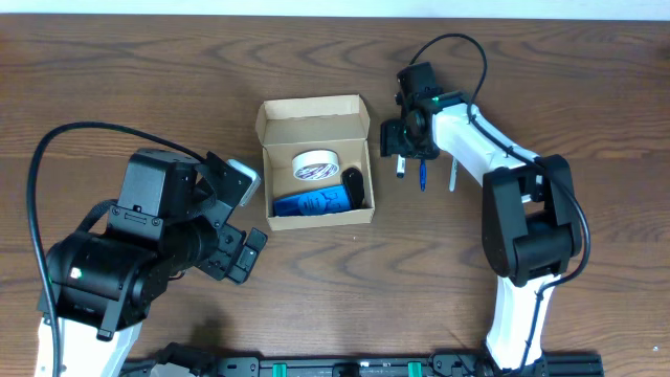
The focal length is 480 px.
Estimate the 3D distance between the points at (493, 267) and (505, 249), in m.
0.052
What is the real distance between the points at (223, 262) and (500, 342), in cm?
39.8
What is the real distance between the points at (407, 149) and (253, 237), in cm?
40.0
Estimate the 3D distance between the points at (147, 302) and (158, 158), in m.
0.125
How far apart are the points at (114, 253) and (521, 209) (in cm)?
40.3
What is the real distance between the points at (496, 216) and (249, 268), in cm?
28.5
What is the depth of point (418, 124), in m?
0.707
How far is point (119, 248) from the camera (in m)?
0.388
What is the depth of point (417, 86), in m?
0.760
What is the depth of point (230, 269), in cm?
55.4
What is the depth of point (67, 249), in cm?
37.9
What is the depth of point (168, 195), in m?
0.436
